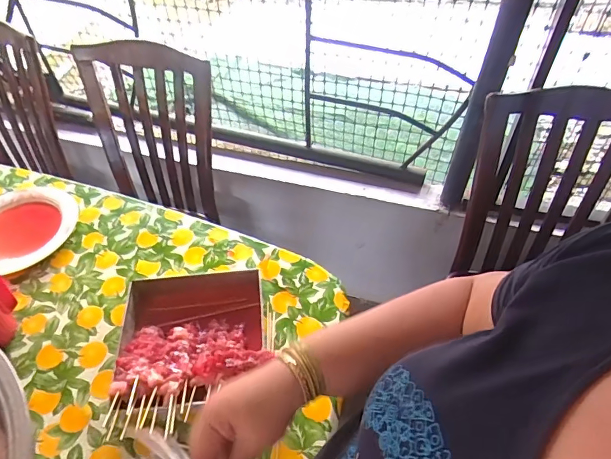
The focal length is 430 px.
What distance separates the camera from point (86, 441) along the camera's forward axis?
2.083ft

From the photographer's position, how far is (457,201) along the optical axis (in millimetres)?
1210

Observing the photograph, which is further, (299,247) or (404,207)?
(299,247)

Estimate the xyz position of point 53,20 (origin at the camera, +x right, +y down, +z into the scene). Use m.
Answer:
(-0.782, -0.648, 1.323)

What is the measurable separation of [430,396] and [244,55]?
1119mm

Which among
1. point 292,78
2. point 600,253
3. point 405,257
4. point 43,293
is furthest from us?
point 405,257

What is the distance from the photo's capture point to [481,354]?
0.851 ft

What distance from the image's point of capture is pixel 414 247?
1315 millimetres

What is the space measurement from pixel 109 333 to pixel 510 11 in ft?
3.19

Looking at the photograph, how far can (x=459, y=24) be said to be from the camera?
0.95 meters

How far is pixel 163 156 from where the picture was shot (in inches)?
53.68

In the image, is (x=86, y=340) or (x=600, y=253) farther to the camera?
(x=86, y=340)

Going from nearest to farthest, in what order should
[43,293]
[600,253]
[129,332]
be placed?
[600,253], [129,332], [43,293]

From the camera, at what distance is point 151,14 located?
1207mm

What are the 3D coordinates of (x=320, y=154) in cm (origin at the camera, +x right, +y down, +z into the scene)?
(4.4, -22.6, 129.2)

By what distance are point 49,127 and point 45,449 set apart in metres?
1.11

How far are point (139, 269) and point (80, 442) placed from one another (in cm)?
31.7

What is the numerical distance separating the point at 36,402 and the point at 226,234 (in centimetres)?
43.4

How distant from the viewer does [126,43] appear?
1.07 meters

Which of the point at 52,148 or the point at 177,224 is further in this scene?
the point at 52,148

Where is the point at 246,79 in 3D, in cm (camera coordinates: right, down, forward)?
(-17.0, -43.1, 123.5)

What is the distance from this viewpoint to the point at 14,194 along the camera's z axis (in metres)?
0.96

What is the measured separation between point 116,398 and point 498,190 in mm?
973
